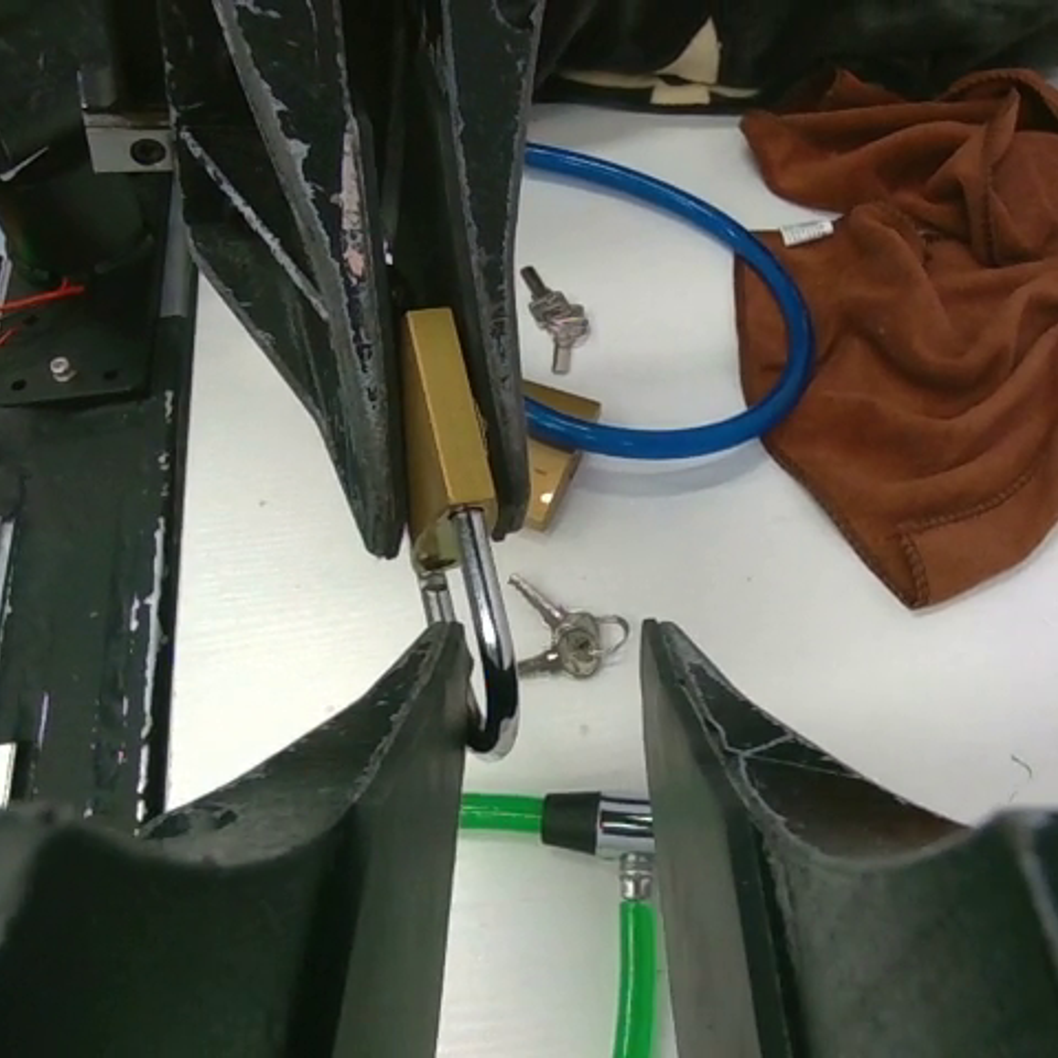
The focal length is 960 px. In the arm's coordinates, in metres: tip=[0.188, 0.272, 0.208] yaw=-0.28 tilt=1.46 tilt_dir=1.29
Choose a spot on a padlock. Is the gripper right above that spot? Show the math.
Padlock: pixel (441, 430)
Going straight down, the gripper lands at: (547, 903)
Offset right in the image ≈ -0.017 m
Offset up in the image ≈ 0.020 m
Image right, in the arm's axes = (cos(yaw), sin(yaw)) = (cos(-0.28), sin(-0.28)) = (0.961, -0.276)
Image up, in the arm's axes = (-sin(yaw), cos(yaw)) = (0.276, 0.961)
Move = offset right · image right + offset up · image up = -0.017 · (0.961, -0.276) + 0.020 · (0.276, 0.961) = (-0.011, 0.024) m
Target = tip + move = (0.188, 0.272) + (-0.011, 0.024) = (0.177, 0.296) m
Distance to move = √((-0.011)² + 0.024²) = 0.026 m
Lined up (within 0.02 m)? 0.026 ≥ 0.02, so no
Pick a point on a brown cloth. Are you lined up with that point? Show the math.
Brown cloth: pixel (1045, 289)
Going straight down, the gripper lands at: (547, 903)
Offset right in the image ≈ 0.223 m
Offset up in the image ≈ 0.257 m
Image right, in the arm's axes = (cos(yaw), sin(yaw)) = (cos(-0.28), sin(-0.28)) = (0.961, -0.276)
Image up, in the arm's axes = (-sin(yaw), cos(yaw)) = (0.276, 0.961)
Move = offset right · image right + offset up · image up = 0.223 · (0.961, -0.276) + 0.257 · (0.276, 0.961) = (0.285, 0.185) m
Target = tip + move = (0.188, 0.272) + (0.285, 0.185) = (0.473, 0.457) m
Distance to move = √(0.285² + 0.185²) = 0.340 m
Lined up (within 0.02 m)? 0.340 ≥ 0.02, so no
